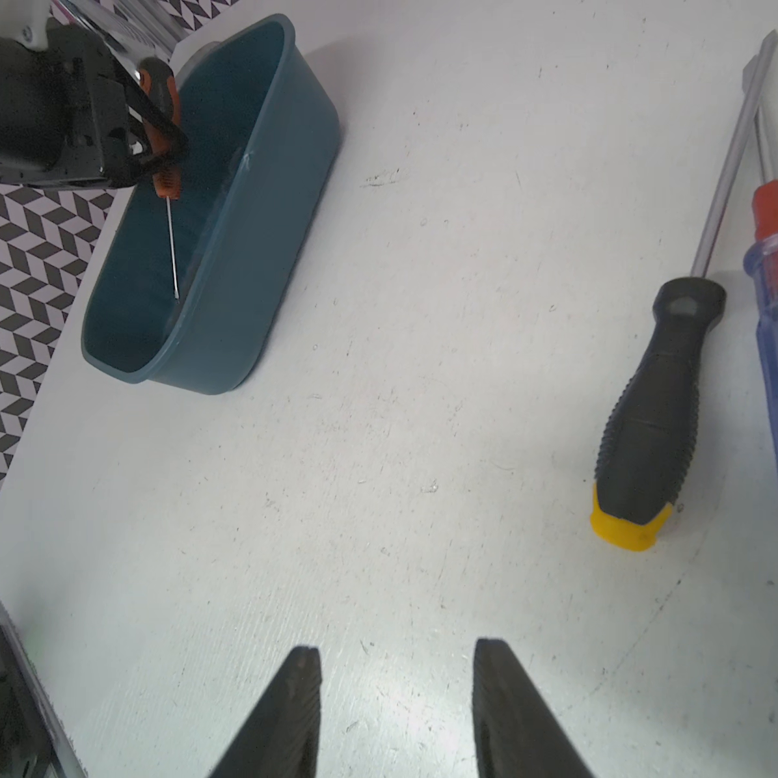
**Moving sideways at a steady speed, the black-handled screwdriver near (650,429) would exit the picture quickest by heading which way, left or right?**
Right

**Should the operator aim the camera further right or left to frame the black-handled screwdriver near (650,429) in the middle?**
Right

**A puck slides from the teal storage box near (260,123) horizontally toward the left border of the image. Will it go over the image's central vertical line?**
No

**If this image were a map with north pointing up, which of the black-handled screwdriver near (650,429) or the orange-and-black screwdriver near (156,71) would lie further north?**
The orange-and-black screwdriver

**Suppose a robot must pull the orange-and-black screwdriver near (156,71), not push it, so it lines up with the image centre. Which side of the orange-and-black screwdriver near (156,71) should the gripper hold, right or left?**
Right

